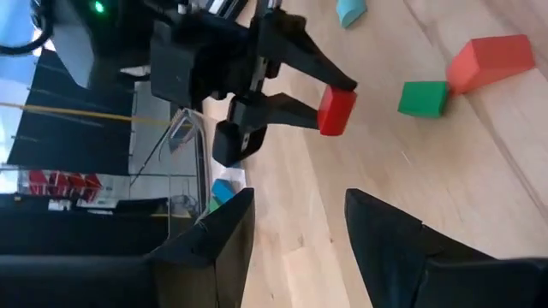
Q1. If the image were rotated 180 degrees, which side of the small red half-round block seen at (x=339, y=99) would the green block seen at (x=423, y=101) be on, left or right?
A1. Left.

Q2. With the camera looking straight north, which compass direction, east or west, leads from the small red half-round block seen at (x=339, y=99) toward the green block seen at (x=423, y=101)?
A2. East.

